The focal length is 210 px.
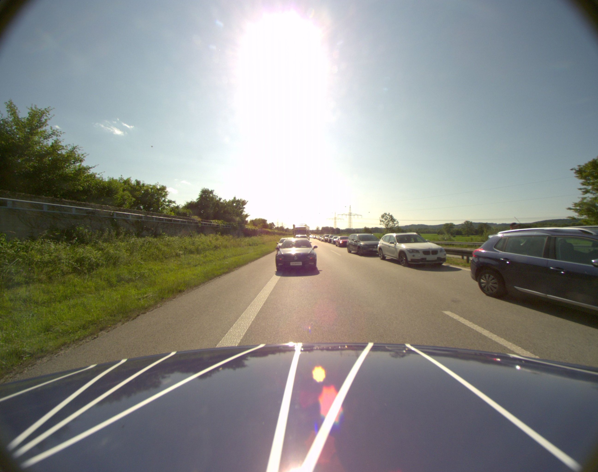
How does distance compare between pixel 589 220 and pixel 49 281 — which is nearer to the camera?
pixel 49 281

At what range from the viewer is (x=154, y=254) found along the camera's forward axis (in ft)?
33.7

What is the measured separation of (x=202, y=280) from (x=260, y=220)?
47.3 metres

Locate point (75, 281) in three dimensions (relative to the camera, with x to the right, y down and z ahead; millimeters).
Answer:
(-6824, 1311, 6374)

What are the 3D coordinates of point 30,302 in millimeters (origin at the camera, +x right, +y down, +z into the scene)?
(-6430, 1514, 5000)

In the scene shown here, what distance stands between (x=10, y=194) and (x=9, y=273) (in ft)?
12.4

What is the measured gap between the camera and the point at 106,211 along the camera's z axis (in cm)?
925

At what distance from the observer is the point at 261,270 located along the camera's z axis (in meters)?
10.4

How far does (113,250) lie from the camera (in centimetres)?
869

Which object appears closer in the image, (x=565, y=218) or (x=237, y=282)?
(x=237, y=282)

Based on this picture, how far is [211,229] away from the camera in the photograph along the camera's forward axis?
20.0 meters

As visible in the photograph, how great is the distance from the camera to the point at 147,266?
366 inches

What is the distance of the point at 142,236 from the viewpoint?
11.4 m

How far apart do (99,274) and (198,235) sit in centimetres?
1042

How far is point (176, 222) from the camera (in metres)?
14.4

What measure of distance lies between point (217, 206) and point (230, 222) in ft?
16.4

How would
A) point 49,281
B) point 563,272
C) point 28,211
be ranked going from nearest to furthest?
point 563,272 → point 49,281 → point 28,211

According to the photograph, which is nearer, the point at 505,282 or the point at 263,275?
the point at 505,282

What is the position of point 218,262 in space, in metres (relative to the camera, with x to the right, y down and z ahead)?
(-5.42, 1.62, 13.98)

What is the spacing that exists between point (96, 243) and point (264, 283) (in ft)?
24.2

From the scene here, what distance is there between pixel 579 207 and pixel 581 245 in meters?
23.4

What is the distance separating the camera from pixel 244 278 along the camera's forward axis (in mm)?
8584

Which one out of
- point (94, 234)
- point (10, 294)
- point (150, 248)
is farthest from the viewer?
point (150, 248)
